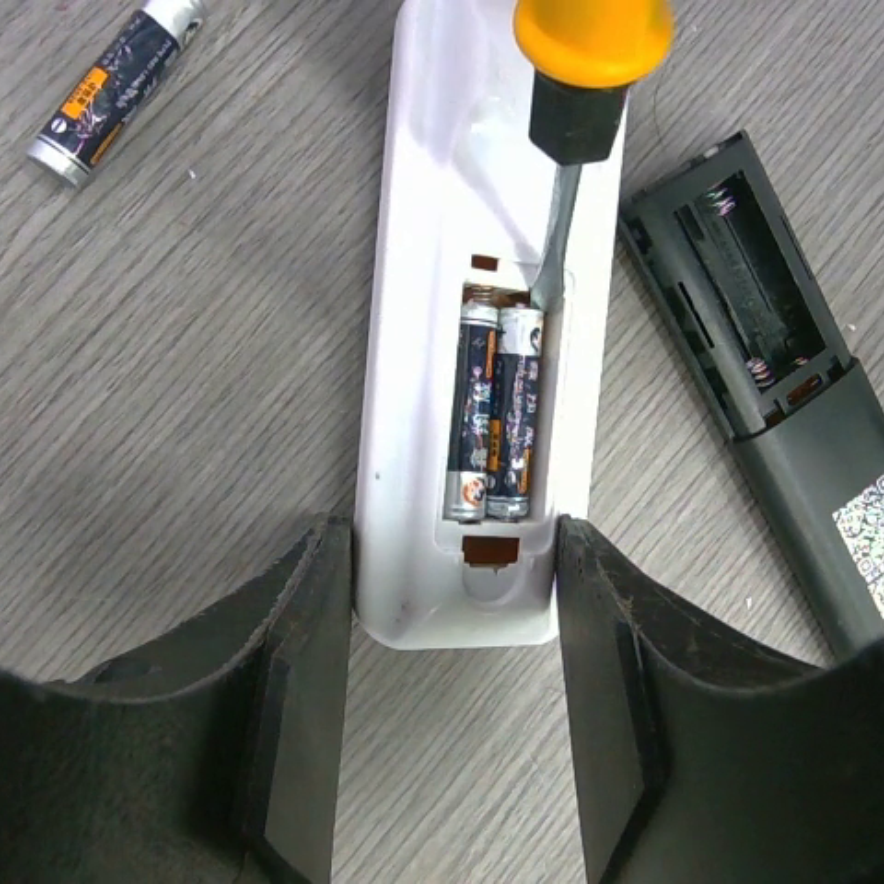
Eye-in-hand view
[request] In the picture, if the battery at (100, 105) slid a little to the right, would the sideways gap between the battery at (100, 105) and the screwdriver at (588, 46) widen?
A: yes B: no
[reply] B
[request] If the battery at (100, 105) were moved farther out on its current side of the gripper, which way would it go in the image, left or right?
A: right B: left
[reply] B
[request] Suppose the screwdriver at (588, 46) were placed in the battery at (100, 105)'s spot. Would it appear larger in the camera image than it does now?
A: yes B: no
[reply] B
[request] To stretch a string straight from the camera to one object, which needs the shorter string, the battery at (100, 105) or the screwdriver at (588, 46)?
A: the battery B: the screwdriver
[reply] B
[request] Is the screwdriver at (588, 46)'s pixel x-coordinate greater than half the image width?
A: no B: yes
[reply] B
